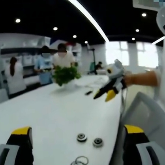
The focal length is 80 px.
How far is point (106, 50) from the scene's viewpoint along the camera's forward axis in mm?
4977

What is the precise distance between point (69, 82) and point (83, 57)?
4759 mm

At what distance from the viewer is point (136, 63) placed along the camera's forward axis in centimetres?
421.2

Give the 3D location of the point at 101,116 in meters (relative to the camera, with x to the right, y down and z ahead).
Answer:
(0.112, 0.197, 0.455)

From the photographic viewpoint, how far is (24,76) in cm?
236.9

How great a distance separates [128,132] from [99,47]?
5712 millimetres

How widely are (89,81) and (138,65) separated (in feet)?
14.372

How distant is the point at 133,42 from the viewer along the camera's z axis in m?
4.047

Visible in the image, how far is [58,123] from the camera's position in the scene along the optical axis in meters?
0.407

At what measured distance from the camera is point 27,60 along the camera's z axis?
1909 mm

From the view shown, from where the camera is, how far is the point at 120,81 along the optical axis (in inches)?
13.01

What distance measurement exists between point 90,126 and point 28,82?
2.525 m

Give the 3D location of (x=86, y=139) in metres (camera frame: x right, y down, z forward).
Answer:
(0.020, 0.234, 0.293)

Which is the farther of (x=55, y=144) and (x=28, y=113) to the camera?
(x=28, y=113)

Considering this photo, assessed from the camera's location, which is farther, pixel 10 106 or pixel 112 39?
pixel 112 39

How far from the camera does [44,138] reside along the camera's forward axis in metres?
0.289

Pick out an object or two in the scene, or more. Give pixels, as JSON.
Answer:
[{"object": "rings", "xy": [79, 164]}]

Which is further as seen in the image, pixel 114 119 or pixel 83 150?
pixel 114 119
